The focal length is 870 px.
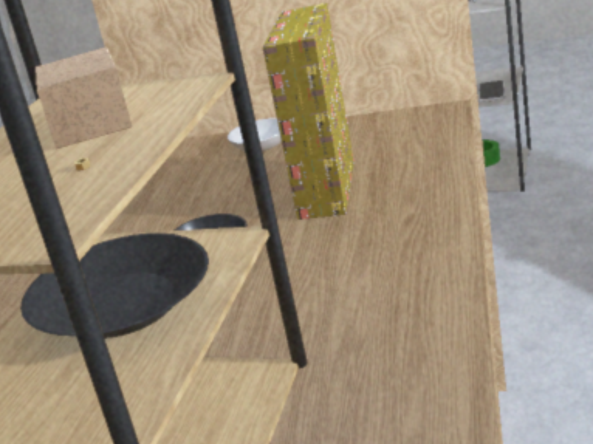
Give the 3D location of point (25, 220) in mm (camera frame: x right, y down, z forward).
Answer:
(-163, -1, 506)

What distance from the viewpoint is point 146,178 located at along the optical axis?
539 millimetres

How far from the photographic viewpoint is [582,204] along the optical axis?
2521 millimetres

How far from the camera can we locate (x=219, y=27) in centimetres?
68.1

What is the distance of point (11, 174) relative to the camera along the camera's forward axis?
58.6 cm

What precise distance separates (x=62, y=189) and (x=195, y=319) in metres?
0.161

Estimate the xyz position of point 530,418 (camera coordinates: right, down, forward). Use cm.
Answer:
(45.2, 38.6, 179.0)

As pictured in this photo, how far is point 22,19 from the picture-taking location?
720 mm

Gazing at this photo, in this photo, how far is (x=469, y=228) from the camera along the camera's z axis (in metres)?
1.011

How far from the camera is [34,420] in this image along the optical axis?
0.567m

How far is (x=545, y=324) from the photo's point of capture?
205.9cm
